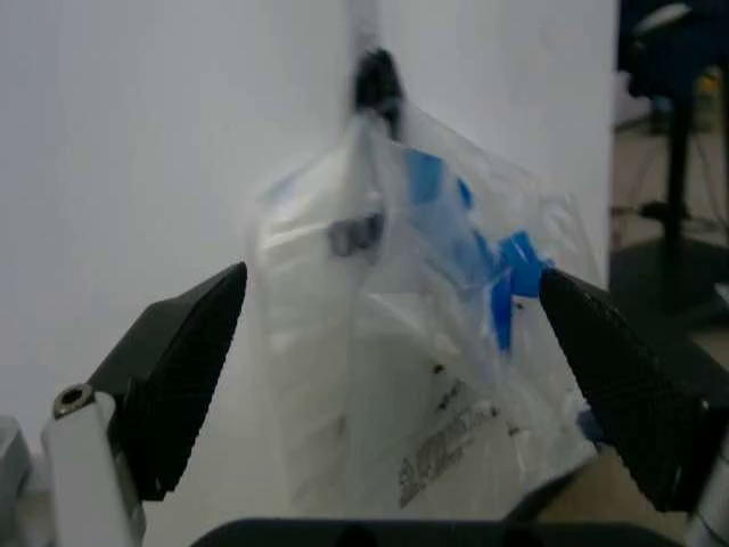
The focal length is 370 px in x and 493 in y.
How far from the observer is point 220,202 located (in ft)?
1.094

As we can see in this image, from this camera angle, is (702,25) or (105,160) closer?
(105,160)

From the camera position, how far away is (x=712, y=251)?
1.209 m

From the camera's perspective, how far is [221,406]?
0.356 meters

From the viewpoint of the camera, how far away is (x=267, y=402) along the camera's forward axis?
1.243 feet

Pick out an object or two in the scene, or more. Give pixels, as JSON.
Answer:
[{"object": "bag", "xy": [422, 343]}]

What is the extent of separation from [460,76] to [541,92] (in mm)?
163

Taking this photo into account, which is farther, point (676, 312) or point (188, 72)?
point (676, 312)

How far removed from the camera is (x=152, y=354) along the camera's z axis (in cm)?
8.0

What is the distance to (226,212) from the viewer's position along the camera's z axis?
337mm

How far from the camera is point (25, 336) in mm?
276

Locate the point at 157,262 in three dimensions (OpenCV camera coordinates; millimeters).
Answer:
(-173, -10, 314)

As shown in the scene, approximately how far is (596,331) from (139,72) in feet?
1.094

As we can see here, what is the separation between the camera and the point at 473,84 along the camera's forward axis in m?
0.467

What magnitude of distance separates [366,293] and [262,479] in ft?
0.600

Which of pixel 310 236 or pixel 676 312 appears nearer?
pixel 310 236

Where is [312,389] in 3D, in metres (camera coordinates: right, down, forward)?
(-0.048, 0.081, 0.362)

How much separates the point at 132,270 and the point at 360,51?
0.265m
